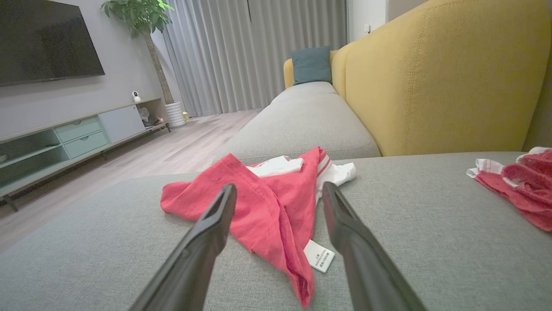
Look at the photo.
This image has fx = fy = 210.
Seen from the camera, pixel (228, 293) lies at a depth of 21.3 cm.
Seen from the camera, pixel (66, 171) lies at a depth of 213.2 cm.
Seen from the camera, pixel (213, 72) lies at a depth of 372.7 cm.
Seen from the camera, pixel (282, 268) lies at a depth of 19.9 cm.
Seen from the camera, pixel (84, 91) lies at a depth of 225.0 cm.
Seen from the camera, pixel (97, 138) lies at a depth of 209.0 cm.
